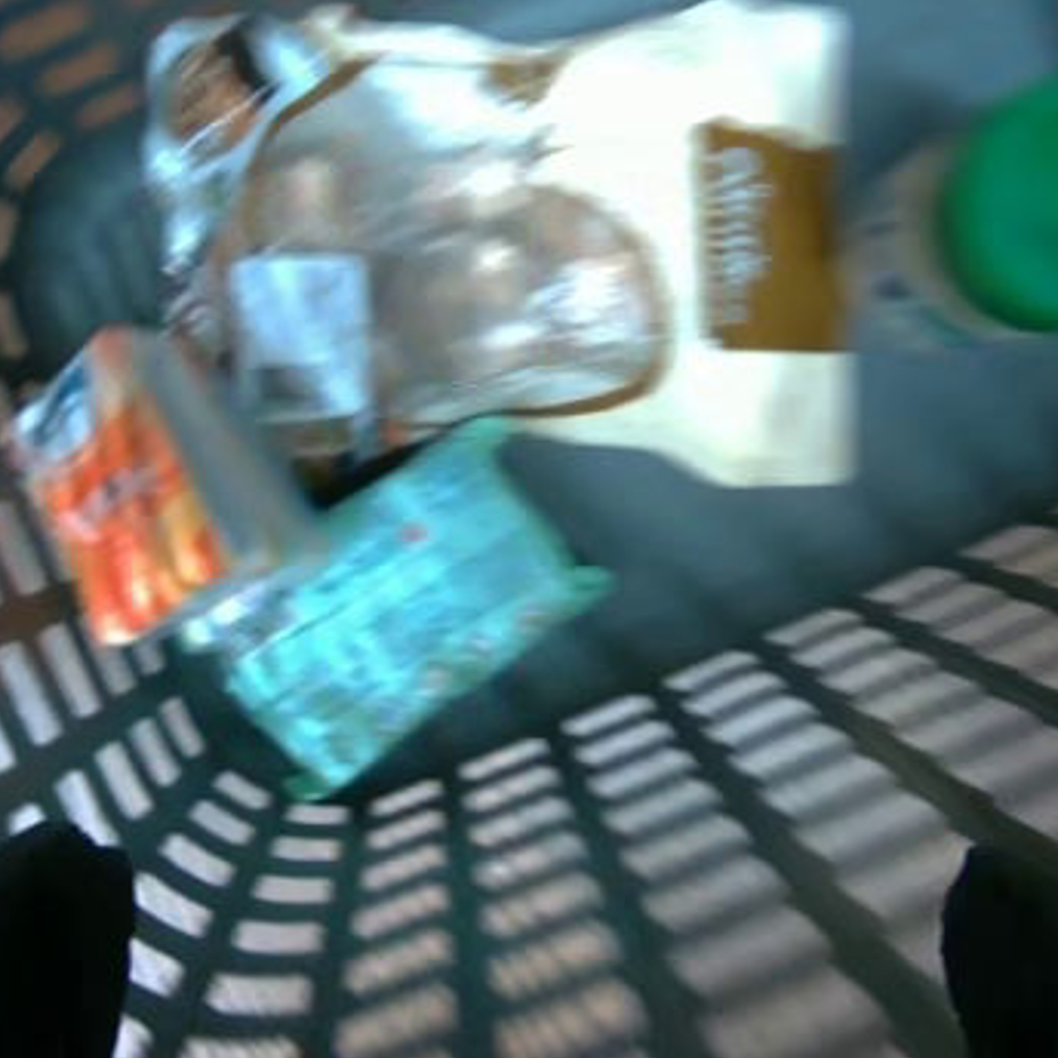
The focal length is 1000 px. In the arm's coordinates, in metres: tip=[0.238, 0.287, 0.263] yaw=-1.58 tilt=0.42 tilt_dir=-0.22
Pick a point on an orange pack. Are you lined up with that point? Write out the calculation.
Orange pack: at (130, 502)
Spot straight below the gripper: (461, 604)
Gap right in the picture ≈ -0.087 m
Gap up in the picture ≈ 0.033 m
Picture right, in the arm's axes = (cos(yaw), sin(yaw)) = (cos(-1.58), sin(-1.58)) = (-0.009, -1.000)
Picture up, in the arm's axes = (-sin(yaw), cos(yaw)) = (1.000, -0.009)
Move = gap right × picture right + gap up × picture up = -0.087 × (-0.009, -1.000) + 0.033 × (1.000, -0.009) = (0.034, 0.087) m
Target = tip + move = (0.238, 0.287) + (0.034, 0.087) = (0.272, 0.374) m
Length of the move = √(0.034² + 0.087²) = 0.093 m
Lined up (within 0.02 m)? 0.093 ≥ 0.02, so no
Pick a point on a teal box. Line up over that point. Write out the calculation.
Teal box: at (407, 604)
Spot straight below the gripper: (461, 604)
Gap right in the picture ≈ -0.017 m
Gap up in the picture ≈ 0.000 m
Picture right, in the arm's axes = (cos(yaw), sin(yaw)) = (cos(-1.58), sin(-1.58)) = (-0.009, -1.000)
Picture up, in the arm's axes = (-sin(yaw), cos(yaw)) = (1.000, -0.009)
Move = gap right × picture right + gap up × picture up = -0.017 × (-0.009, -1.000) + 0.000 × (1.000, -0.009) = (0.000, 0.017) m
Target = tip + move = (0.238, 0.287) + (0.000, 0.017) = (0.238, 0.304) m
Length of the move = √(0.000² + 0.017²) = 0.017 m
Lined up before the move (within 0.02 m)? 0.017 < 0.02, so yes
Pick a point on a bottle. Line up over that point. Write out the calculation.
Bottle: at (1034, 204)
Spot straight below the gripper: (461, 604)
Gap right in the picture ≈ 0.152 m
Gap up in the picture ≈ 0.114 m
Picture right, in the arm's axes = (cos(yaw), sin(yaw)) = (cos(-1.58), sin(-1.58)) = (-0.009, -1.000)
Picture up, in the arm's axes = (-sin(yaw), cos(yaw)) = (1.000, -0.009)
Move = gap right × picture right + gap up × picture up = 0.152 × (-0.009, -1.000) + 0.114 × (1.000, -0.009) = (0.113, -0.153) m
Target = tip + move = (0.238, 0.287) + (0.113, -0.153) = (0.351, 0.134) m
Length of the move = √(0.113² + (-0.153)²) = 0.190 m
Lined up before the move (within 0.02 m)? 0.190 ≥ 0.02, so no
